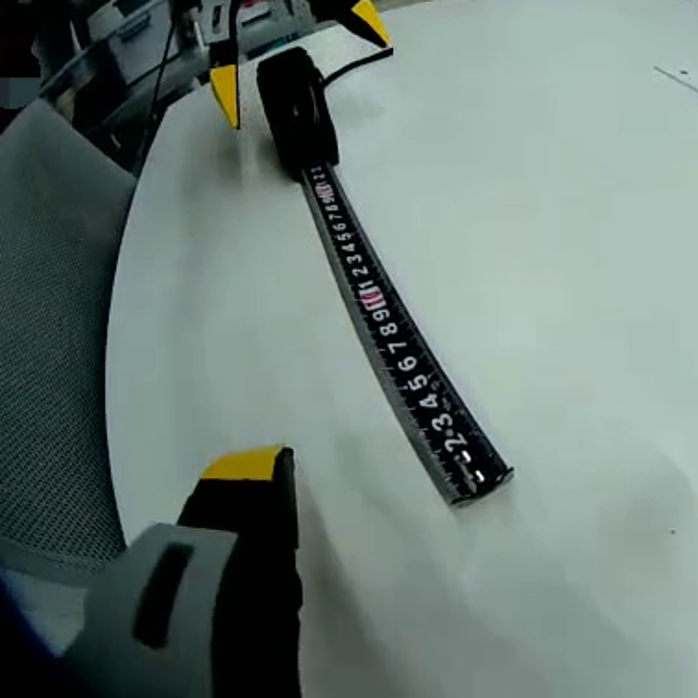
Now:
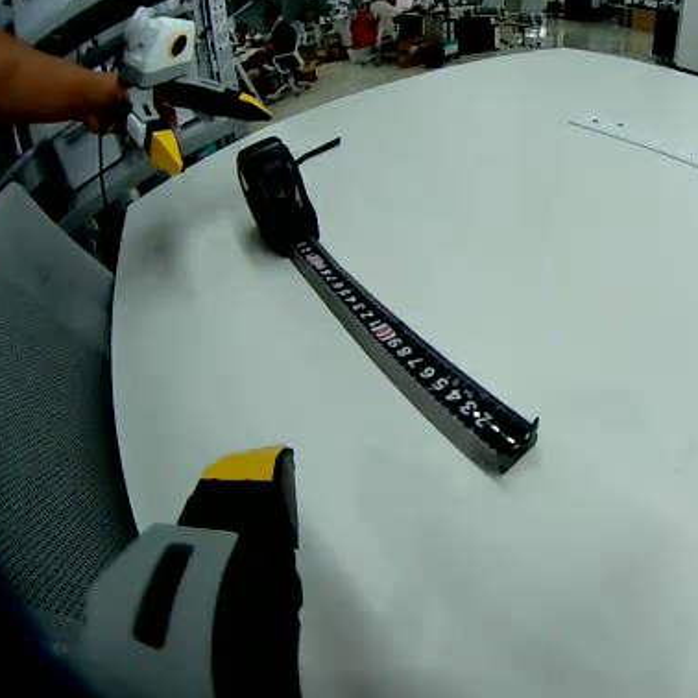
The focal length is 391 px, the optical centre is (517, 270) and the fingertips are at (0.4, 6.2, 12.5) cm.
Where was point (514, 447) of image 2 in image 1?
[479, 487]
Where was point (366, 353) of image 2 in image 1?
[351, 319]
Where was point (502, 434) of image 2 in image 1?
[472, 467]
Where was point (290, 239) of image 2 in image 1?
[305, 162]
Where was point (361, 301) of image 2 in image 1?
[358, 252]
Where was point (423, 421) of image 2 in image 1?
[396, 421]
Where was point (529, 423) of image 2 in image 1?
[503, 465]
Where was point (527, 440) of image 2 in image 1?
[497, 481]
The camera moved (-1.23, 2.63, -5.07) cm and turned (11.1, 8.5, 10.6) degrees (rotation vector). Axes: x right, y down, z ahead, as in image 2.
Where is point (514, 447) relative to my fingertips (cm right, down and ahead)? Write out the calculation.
In image 1: (479, 487)
Lens distortion: large, but it has little effect on this depth
Without the rotation = (479, 487) rotated by (-11.1, -8.5, -10.6) degrees = (465, 615)
Shift in y = 615 - 447 = 168 px
Pixels from centre = 615 - 270 = 345 px
Depth = (focal length * move down - pixels from centre * move ahead) / shift = (391 * 2.63 - 345 * (-5.07)) / 168 = (1028.33 - (-1749.15)) / 168 = 2777.48 / 168 = 16.5 cm
Right of the camera ~ -0.2 cm
Down from the camera ~ 8.1 cm
Offset = (right, down, depth) - fingertips = (-0.2, 8.1, 16.5) - (0.4, 6.2, 12.5) = (-0.6, 1.9, 4.0) cm
Between the fingers? no
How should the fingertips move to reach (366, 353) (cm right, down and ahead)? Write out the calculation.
In image 1: (351, 319)
Lens distortion: small
Without the rotation = (351, 319) rotated by (-11.1, -8.5, -10.6) degrees = (287, 446)
Shift in y = 446 - 353 = 93 px
Pixels from centre = 446 - 270 = 176 px
Depth = (focal length * move down - pixels from centre * move ahead) / shift = (391 * 2.63 - 176 * (-5.07)) / 93 = (1028.33 - (-892.32)) / 93 = 1920.65 / 93 = 20.7 cm
Right of the camera ~ -8.6 cm
Down from the camera ~ 4.7 cm
Offset = (right, down, depth) - fingertips = (-8.6, 4.7, 20.7) - (0.4, 6.2, 12.5) = (-9.0, -1.5, 8.2) cm
Between the fingers? no
